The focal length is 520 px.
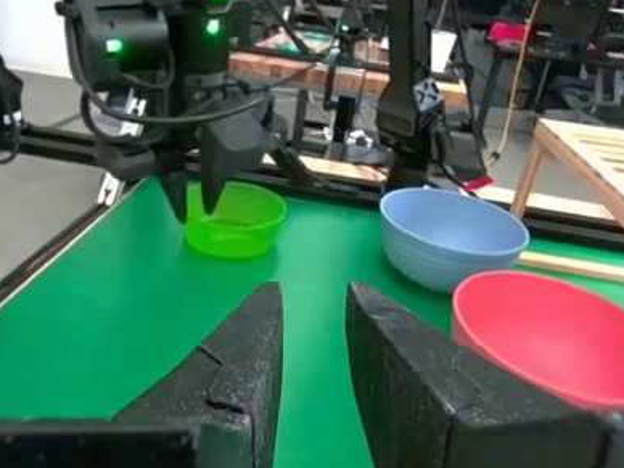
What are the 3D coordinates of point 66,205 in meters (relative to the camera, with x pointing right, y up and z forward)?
(-1.303, 0.153, 2.683)

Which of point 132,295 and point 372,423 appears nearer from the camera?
point 372,423

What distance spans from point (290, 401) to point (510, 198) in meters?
0.543

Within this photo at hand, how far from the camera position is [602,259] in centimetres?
67.5

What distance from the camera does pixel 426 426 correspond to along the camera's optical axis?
0.070m

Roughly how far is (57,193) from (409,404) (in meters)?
3.073

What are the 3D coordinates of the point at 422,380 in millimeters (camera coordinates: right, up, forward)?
(14, -19, 70)

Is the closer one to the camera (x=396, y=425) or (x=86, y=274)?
(x=396, y=425)

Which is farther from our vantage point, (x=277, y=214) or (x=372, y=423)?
(x=277, y=214)

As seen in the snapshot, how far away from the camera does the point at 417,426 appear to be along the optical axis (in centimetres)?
7.3

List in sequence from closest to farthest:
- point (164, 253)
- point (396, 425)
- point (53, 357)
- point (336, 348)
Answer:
point (396, 425), point (53, 357), point (336, 348), point (164, 253)

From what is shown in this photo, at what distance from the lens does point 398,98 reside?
64.0cm

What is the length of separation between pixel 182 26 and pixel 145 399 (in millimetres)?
390

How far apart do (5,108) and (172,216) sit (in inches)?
13.75

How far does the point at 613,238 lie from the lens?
0.704 meters

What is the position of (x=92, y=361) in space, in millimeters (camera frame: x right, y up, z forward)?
(-168, -97, 389)

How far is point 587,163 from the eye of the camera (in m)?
0.441

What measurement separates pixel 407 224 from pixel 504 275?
0.160m

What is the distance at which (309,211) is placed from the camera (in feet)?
2.262

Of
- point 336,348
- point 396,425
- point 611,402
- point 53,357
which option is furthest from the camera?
point 336,348

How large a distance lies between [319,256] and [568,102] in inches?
174.49

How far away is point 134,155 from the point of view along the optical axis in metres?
0.426

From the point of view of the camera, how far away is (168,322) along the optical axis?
0.443 meters
